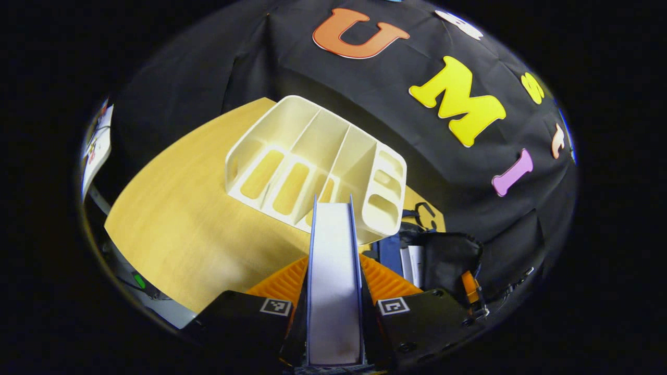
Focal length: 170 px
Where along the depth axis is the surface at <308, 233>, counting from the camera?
approx. 14 inches

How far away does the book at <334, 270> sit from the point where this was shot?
approx. 4 inches

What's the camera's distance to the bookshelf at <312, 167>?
approx. 18 inches

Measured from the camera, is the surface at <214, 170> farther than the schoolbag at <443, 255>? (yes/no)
no

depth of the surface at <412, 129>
approx. 20 inches

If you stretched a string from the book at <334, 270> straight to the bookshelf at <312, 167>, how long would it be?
approx. 15 inches

